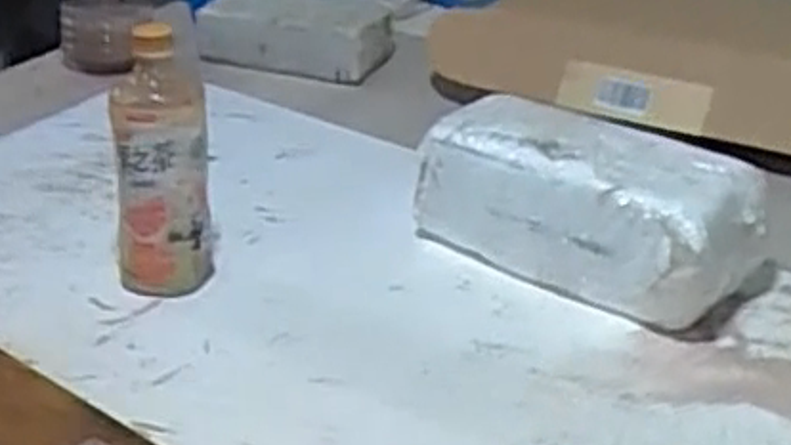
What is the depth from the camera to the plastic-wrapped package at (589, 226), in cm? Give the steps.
Opposite edges: (419, 153), (765, 263)
Actual size parallel to the image plane ≈ 27.6 cm
Size in pixels = √((765 - 419)² + (263 - 153)²) = 363 px
Focal length ≈ 1160 px
Depth = focal length · actual size / size in pixels = 1160 · 27.6 / 363 = 88.2 cm
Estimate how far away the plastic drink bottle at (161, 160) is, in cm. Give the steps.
Opposite edges: (152, 20), (170, 297)
Actual size parallel to the image plane ≈ 20.6 cm
Size in pixels = √((170 - 152)² + (297 - 20)²) = 278 px
Depth = focal length · actual size / size in pixels = 1160 · 20.6 / 278 = 86.0 cm
